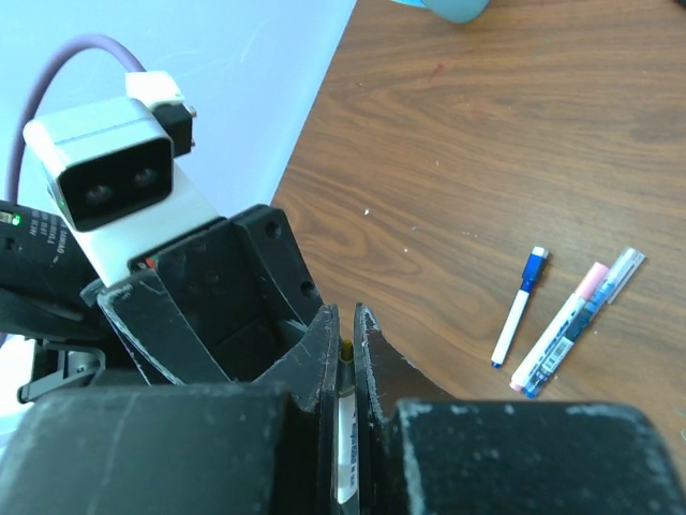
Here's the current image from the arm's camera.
camera-to-spot at 152,200 distance (millimetres): 175
distance between the spot at 375,48 and the spot at 386,250 (millimetres): 308
the spot at 459,302 observed depth (millimetres): 415
